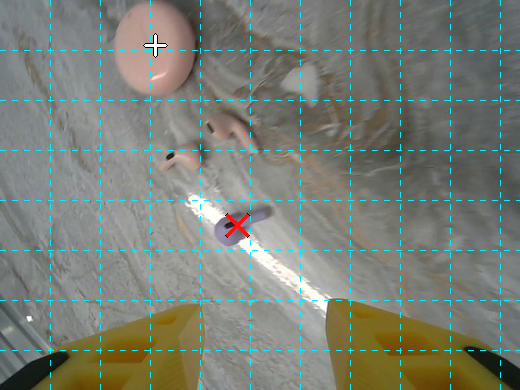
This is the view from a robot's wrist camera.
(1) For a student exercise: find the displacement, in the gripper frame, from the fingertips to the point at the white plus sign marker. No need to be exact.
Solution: 6 cm to the left, 7 cm up and 11 cm forward in the gripper frame.
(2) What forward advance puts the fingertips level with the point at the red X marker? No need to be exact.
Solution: I'd say 8 cm.
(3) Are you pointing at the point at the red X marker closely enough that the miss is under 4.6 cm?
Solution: yes
